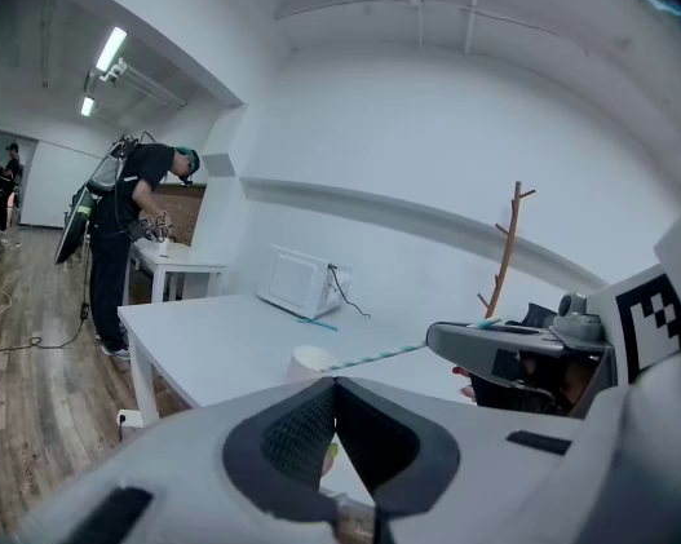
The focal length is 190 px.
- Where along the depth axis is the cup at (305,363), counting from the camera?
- 0.3 metres
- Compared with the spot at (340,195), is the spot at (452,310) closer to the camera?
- yes
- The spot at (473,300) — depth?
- 1.1 metres
